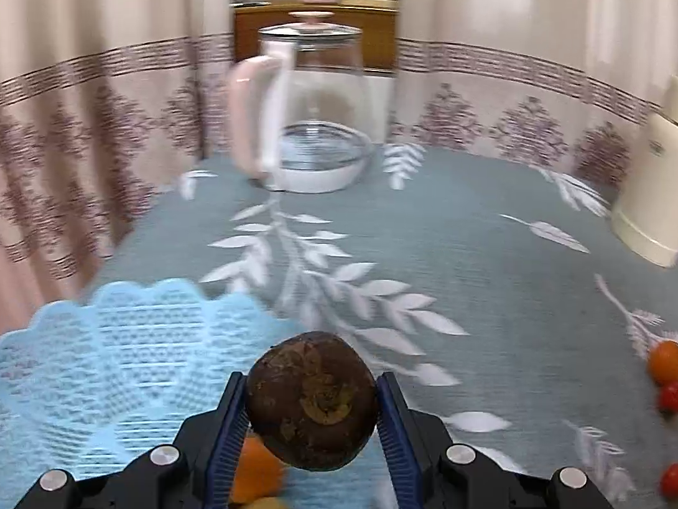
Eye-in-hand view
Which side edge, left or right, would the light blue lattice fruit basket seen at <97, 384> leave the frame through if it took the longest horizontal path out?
Right
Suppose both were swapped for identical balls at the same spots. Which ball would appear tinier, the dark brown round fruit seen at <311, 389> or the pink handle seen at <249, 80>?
The pink handle
